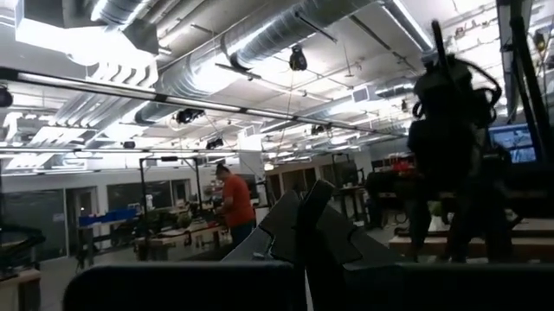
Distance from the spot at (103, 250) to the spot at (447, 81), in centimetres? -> 556.7 cm
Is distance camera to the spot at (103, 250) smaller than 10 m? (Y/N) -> Y
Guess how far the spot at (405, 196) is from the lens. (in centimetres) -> 33.5 cm
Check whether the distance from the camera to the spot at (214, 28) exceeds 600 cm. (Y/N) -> N
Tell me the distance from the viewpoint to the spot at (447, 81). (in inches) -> 12.9 in
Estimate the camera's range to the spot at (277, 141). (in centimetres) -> 533.6 cm
